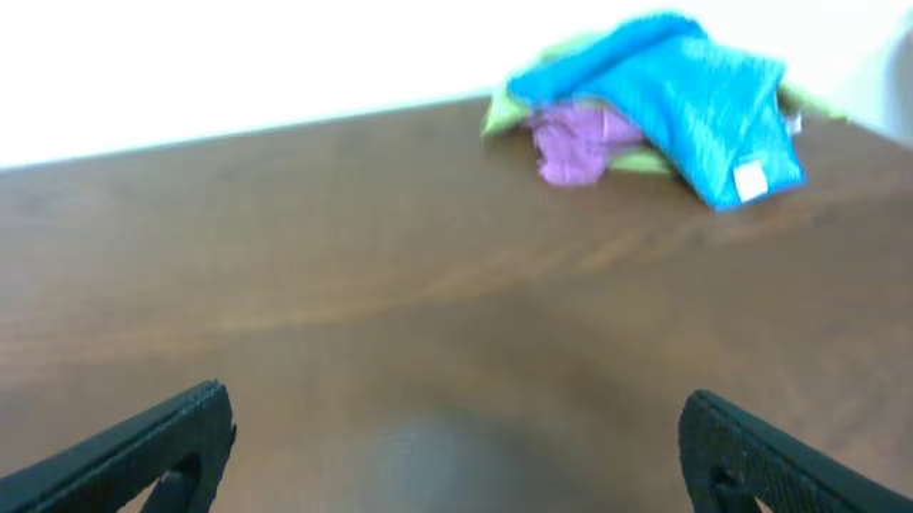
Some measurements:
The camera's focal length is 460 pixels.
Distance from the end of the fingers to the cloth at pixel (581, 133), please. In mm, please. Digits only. 396
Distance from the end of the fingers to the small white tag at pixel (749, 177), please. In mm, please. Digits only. 402
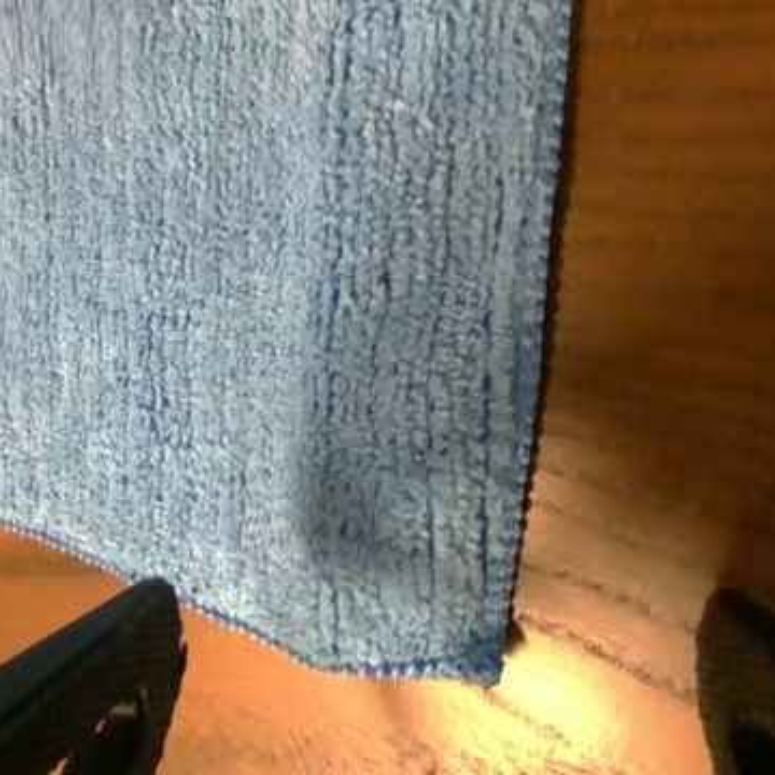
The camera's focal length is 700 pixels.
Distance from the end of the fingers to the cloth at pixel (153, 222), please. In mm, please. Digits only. 91
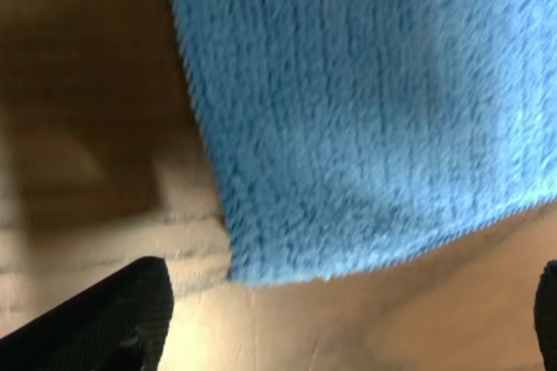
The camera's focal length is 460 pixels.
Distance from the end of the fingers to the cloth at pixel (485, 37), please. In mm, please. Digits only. 83
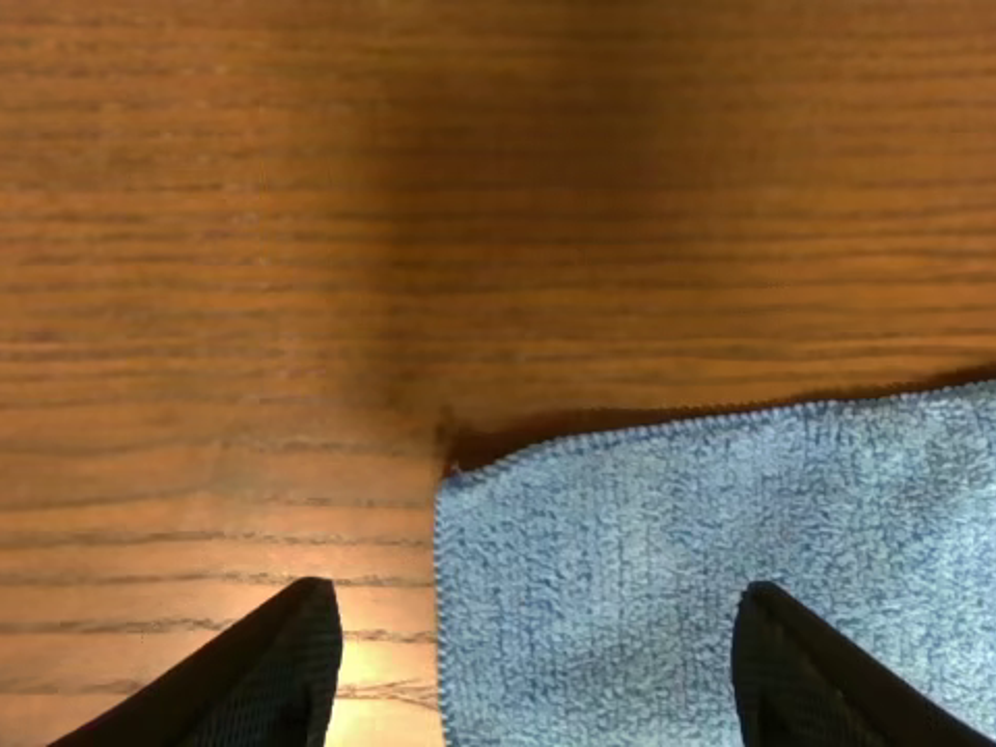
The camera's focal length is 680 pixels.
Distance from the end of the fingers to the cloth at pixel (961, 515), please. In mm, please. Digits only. 129
